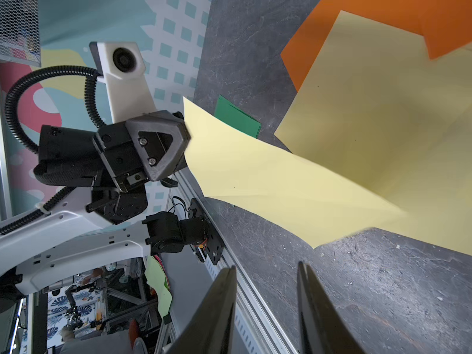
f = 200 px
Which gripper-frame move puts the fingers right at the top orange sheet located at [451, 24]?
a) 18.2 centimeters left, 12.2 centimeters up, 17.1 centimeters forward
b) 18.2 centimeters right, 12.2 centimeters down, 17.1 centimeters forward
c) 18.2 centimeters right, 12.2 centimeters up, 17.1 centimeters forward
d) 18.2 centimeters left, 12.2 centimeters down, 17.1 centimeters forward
c)
